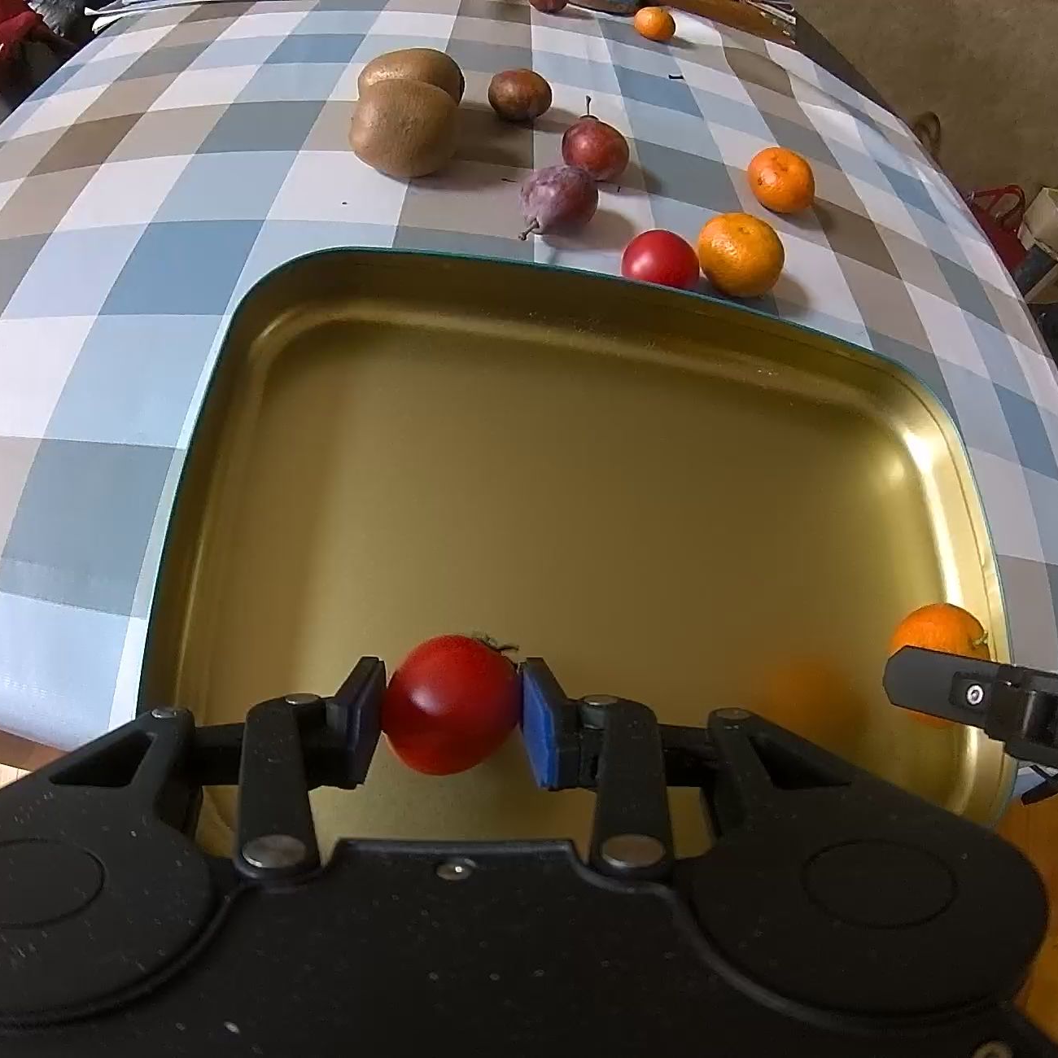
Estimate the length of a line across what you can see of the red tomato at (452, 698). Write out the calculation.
Real size ≈ 3.4 cm
Edge pixels: (452, 634), (452, 775)
Size in pixels = 775 - 634 = 141 px
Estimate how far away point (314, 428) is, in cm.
20.8
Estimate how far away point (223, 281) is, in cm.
23.7
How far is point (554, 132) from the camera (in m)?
0.304
